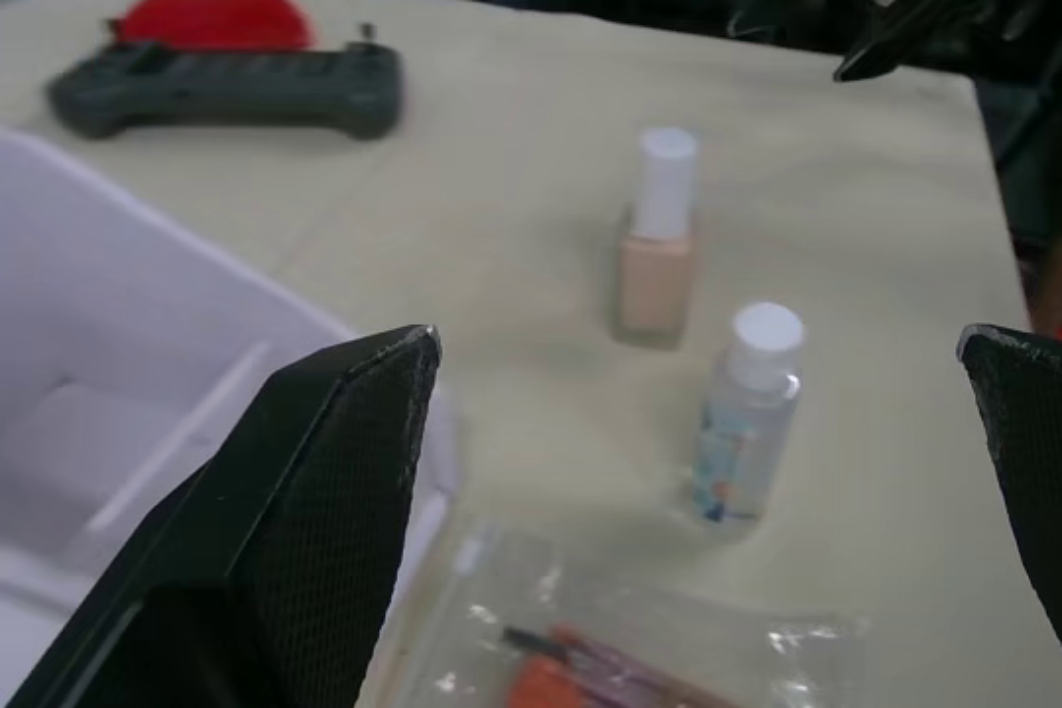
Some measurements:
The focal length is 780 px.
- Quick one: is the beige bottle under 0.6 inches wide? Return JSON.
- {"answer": false}
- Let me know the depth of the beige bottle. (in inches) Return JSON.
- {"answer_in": 13.6}
